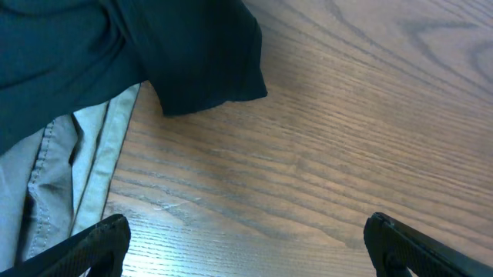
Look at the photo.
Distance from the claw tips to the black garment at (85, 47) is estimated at 16 centimeters.
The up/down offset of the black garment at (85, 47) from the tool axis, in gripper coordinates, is 5 centimeters up.
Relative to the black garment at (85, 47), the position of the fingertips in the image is lower.
